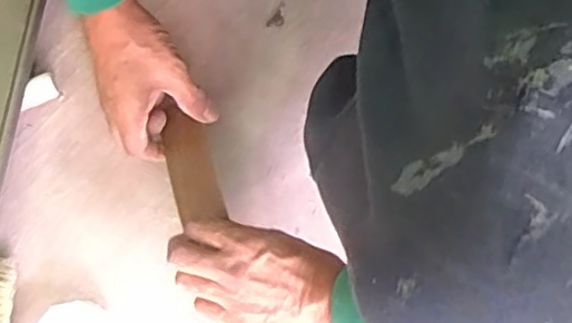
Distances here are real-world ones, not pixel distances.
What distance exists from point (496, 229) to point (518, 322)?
0.113 feet

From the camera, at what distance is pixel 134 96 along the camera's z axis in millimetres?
547

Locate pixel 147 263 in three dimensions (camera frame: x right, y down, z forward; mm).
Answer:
(-136, 98, 630)

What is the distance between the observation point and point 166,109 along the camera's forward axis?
60.7 cm

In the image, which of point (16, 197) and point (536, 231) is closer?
point (536, 231)

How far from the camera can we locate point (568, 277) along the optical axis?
10.44 inches

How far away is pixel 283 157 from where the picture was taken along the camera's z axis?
0.654m

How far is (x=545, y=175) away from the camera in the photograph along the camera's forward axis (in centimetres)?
27.1

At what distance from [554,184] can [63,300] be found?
47.1cm

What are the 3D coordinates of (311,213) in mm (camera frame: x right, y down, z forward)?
(21, 49, 652)

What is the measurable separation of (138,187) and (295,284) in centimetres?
20.6

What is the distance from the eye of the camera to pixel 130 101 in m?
0.548

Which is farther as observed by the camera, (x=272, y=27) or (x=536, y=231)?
(x=272, y=27)

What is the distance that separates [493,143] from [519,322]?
69mm

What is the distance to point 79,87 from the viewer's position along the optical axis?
63.6 cm

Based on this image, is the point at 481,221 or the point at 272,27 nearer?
the point at 481,221

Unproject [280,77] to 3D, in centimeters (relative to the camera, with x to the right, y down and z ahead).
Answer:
(-0.8, -8.5, 66.0)

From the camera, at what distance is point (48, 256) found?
608 millimetres

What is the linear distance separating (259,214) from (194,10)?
0.716 ft

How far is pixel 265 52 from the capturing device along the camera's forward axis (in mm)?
664

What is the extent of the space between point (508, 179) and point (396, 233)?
49 millimetres
